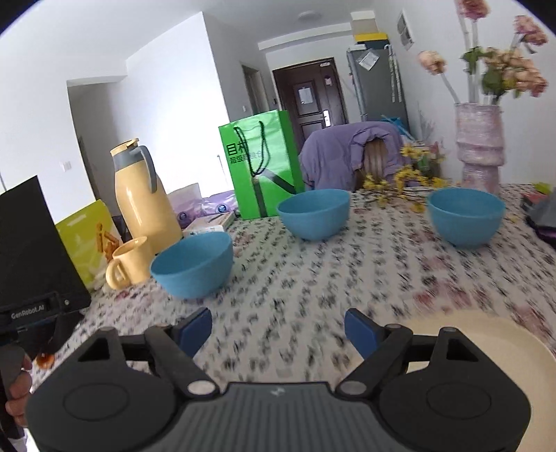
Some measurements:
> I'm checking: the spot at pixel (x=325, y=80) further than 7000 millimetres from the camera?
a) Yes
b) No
b
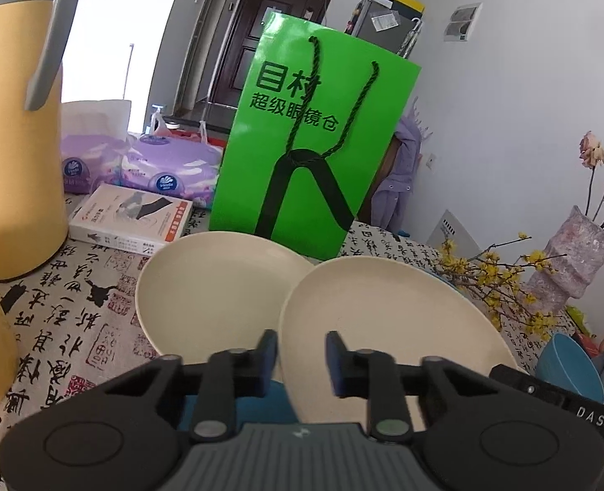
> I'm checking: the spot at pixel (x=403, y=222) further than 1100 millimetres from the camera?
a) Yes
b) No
a
